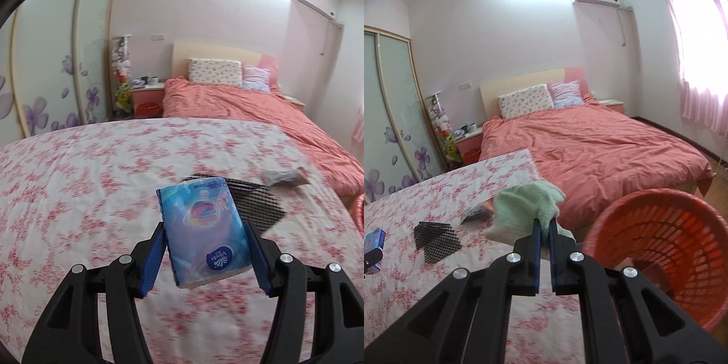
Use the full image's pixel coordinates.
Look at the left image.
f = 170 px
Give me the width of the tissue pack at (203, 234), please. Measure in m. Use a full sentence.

The breadth of the tissue pack at (203, 234) is about 0.052 meters.

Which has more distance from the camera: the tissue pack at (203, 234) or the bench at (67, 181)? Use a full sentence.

Of the bench at (67, 181) and the tissue pack at (203, 234), the one with the larger depth is the bench.

